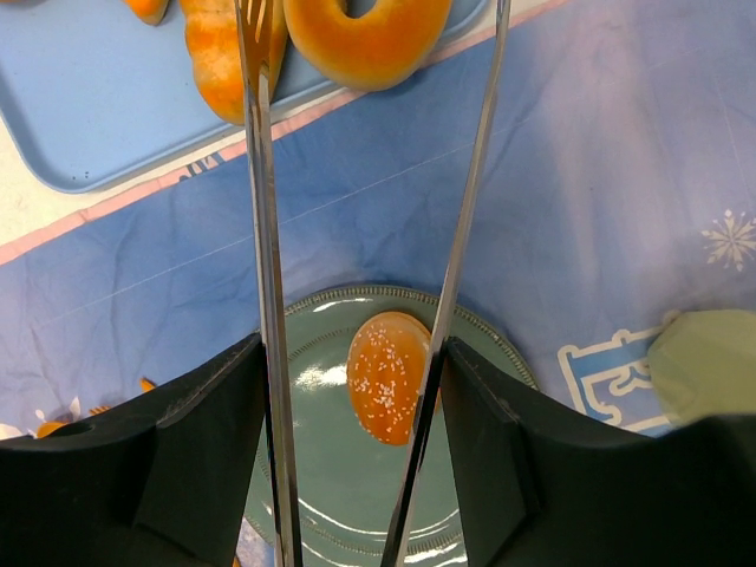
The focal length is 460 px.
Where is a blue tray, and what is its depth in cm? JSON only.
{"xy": [100, 103], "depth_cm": 28.5}
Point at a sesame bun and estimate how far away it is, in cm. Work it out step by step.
Pixel: (390, 347)
Edge pixels: (370, 434), (397, 311)
Apparent size = √((397 − 370)² + (434 − 311)²) = 126 px
Physical size ≈ 7.3 cm
Depth = focal length × physical size / apparent size = 460 × 7.3 / 126 = 26.7 cm
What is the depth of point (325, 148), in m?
0.28
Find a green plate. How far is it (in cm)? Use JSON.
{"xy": [350, 473], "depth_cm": 31.8}
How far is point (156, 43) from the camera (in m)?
0.27
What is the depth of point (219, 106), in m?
0.25
